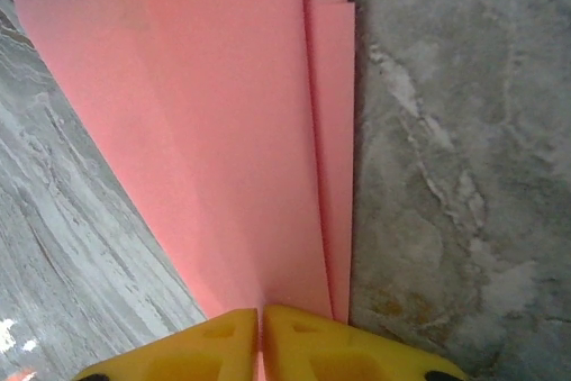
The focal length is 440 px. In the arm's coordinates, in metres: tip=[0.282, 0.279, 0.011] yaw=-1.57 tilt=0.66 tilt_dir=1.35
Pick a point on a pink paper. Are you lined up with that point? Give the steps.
Pink paper: pixel (171, 39)
Where the gripper would land if lowered straight down: (270, 326)
Gap right in the image ≈ -0.019 m
Gap up in the image ≈ 0.059 m
Image right, in the arm's axes = (cos(yaw), sin(yaw)) = (cos(-1.57), sin(-1.57)) = (0.001, -1.000)
Image up, in the arm's axes = (-sin(yaw), cos(yaw)) = (1.000, 0.001)
Move = gap right * image right + gap up * image up = -0.019 * (0.001, -1.000) + 0.059 * (1.000, 0.001) = (0.059, 0.019) m
New position = tip + move = (0.282, 0.279) + (0.059, 0.019) = (0.341, 0.298) m
Distance to move = sqrt(0.059^2 + 0.019^2) = 0.062 m
Lined up (within 0.02 m)? 0.062 >= 0.02, so no
